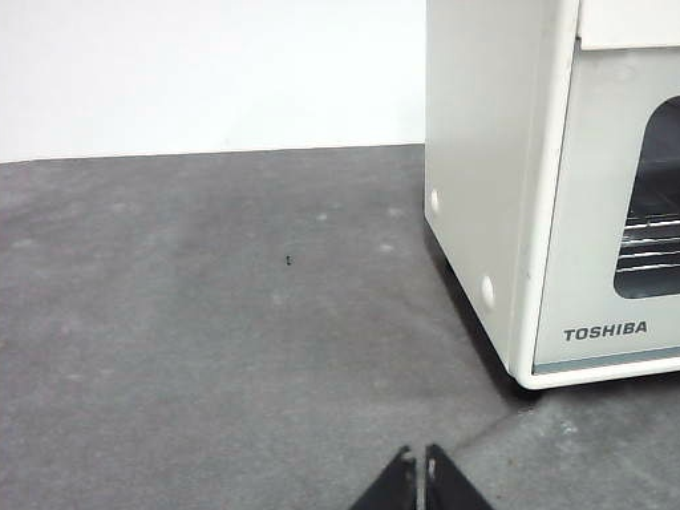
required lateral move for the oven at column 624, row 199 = right
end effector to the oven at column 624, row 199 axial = 13 cm
